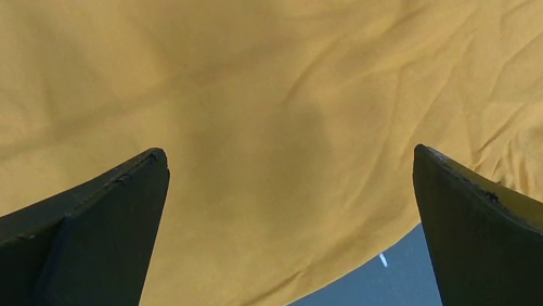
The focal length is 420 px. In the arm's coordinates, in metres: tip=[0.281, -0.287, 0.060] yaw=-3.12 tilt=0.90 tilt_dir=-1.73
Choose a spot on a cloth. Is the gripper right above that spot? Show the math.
Cloth: pixel (283, 15)
Going straight down, the gripper lands at: (268, 147)
Gap right in the picture ≈ 0.006 m
Gap up in the picture ≈ 0.059 m
Picture right, in the arm's axes = (cos(yaw), sin(yaw)) = (cos(-3.12), sin(-3.12)) = (-1.000, -0.022)
Picture up, in the arm's axes = (-sin(yaw), cos(yaw)) = (0.022, -1.000)
Move = gap right · picture right + gap up · picture up = 0.006 · (-1.000, -0.022) + 0.059 · (0.022, -1.000) = (-0.005, -0.059) m
New position = tip + move = (0.281, -0.287) + (-0.005, -0.059) = (0.276, -0.346) m
Distance to move = √((-0.005)² + (-0.059)²) = 0.059 m
Lined up (within 0.02 m)? 0.059 ≥ 0.02, so no
